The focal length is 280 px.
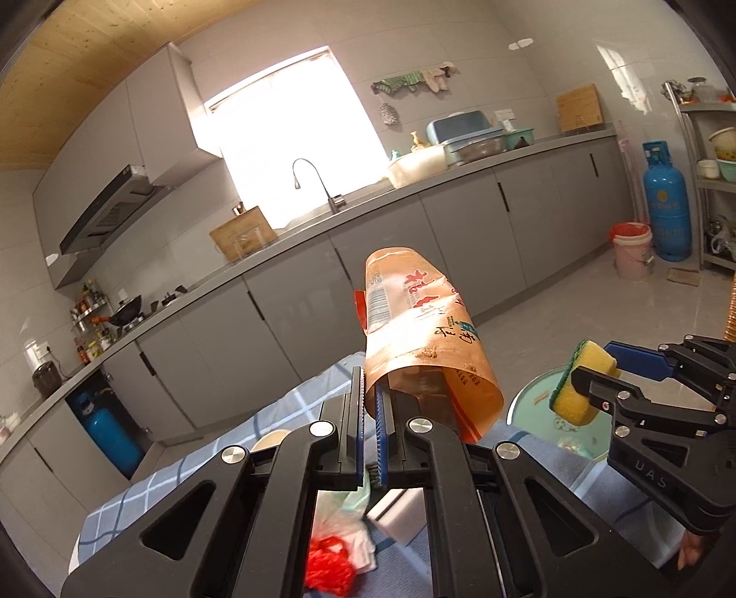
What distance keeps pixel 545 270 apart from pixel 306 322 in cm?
127.6

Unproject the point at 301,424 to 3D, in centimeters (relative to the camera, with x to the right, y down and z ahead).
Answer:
(-10.8, 20.9, 44.6)

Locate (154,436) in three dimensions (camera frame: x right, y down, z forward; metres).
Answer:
(-1.448, 0.928, 1.390)

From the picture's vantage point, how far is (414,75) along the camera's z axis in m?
1.397

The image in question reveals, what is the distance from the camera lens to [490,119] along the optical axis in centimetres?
154.9

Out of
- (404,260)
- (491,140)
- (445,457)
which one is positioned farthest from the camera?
(491,140)

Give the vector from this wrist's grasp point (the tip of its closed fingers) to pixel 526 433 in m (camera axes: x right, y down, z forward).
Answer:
(0.181, 0.113, 0.126)

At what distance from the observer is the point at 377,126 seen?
153.8cm

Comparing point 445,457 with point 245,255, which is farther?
point 245,255

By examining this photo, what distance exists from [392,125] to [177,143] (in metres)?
1.294

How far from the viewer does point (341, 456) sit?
0.072m

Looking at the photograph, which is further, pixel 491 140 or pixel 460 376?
pixel 491 140

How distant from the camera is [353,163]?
1.605 metres

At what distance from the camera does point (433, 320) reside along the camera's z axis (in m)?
0.133

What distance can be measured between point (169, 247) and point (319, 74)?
1.552 meters

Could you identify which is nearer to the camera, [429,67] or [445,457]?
[445,457]

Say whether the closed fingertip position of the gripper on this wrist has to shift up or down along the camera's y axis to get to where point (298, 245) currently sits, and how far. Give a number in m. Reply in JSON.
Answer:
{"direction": "up", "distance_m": 0.273}

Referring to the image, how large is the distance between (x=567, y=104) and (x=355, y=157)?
5.603 feet

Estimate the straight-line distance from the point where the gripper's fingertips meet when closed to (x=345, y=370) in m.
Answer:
0.440

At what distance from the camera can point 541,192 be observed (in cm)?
118.6

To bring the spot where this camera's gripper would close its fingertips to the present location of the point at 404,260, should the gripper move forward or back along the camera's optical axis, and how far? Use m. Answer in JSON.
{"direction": "forward", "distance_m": 0.083}

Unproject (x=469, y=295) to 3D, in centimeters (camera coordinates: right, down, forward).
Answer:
(50.4, -3.0, 131.0)

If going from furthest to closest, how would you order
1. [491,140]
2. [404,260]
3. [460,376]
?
[491,140] > [404,260] > [460,376]

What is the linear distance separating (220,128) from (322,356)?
1.592 metres

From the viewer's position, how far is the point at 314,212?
166.5cm

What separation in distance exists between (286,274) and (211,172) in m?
1.028

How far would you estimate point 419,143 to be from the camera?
1.415 meters
